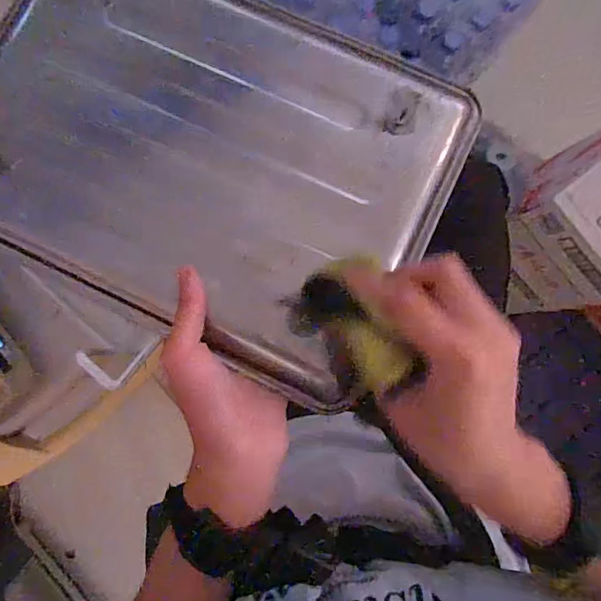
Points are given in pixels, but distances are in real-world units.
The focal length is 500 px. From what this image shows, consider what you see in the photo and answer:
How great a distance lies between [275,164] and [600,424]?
1406mm

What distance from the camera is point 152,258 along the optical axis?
32.6cm

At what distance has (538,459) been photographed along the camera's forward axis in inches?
12.31

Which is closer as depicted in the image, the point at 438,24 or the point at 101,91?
the point at 101,91

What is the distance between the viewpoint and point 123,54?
1.079 feet

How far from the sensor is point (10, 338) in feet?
1.755

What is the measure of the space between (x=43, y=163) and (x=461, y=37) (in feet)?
2.283

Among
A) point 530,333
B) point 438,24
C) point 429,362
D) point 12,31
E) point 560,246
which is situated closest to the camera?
point 429,362

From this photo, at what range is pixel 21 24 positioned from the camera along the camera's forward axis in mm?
328

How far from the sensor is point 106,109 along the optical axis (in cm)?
32.7

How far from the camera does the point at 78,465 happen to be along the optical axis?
1.278m

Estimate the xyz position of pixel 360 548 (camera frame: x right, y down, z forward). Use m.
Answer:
(0.040, 0.177, 0.370)

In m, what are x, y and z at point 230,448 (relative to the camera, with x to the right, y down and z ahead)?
(-0.042, 0.084, 0.285)

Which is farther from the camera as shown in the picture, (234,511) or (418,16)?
(418,16)

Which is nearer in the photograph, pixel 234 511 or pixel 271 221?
pixel 234 511

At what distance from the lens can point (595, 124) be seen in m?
2.061

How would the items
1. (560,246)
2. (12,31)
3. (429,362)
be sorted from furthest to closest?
(560,246), (12,31), (429,362)

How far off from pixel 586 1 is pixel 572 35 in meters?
0.117

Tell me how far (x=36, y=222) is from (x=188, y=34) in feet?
0.551

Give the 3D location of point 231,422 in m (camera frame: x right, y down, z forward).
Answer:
(-0.041, 0.069, 0.282)

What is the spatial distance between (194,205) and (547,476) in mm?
267

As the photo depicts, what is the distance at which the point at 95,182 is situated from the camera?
328 mm

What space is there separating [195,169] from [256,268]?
0.261ft
